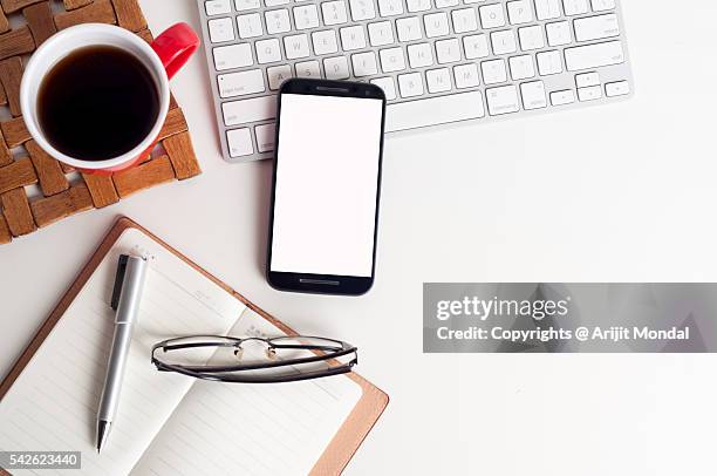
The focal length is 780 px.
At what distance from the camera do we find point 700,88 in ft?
2.54

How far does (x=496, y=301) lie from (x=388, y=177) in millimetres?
159

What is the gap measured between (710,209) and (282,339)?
44cm

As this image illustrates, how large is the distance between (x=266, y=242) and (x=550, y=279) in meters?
0.28

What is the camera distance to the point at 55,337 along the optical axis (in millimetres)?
707

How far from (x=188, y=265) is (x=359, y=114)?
0.21 m

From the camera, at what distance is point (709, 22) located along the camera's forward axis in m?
0.78

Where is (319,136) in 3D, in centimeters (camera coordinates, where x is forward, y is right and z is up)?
(73, -4, 9)

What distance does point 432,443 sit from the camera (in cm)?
75

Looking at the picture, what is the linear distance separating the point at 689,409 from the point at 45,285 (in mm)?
624

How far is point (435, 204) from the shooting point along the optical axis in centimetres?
75

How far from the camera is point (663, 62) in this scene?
774 millimetres

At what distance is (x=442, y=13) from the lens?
2.41 feet

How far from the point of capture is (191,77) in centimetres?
73

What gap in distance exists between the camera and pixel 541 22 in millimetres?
742

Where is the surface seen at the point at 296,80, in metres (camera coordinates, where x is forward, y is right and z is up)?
(0.72, -0.06, 0.14)

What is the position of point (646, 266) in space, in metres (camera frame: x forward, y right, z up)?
(0.77, 0.28, -0.03)

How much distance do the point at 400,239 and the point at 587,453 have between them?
0.28 meters
